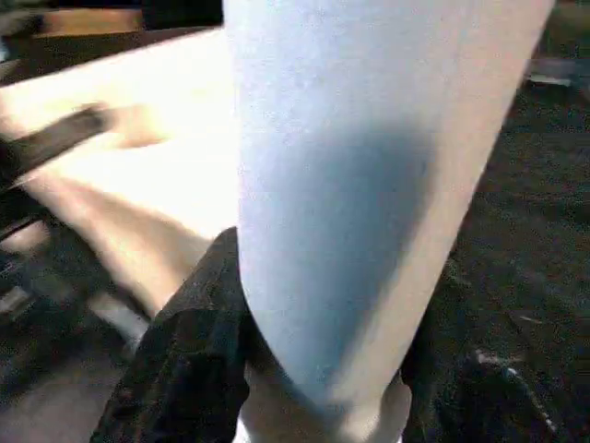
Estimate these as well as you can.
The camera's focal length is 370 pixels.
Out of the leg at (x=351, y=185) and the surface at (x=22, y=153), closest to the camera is the leg at (x=351, y=185).
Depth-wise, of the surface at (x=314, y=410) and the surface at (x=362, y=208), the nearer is the surface at (x=362, y=208).
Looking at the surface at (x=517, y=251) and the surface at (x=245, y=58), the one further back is the surface at (x=517, y=251).
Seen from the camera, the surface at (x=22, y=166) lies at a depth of 18 cm.
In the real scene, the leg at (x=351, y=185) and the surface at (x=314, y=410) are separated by 5 cm, point to point.
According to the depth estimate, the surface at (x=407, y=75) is 5 cm from the camera.
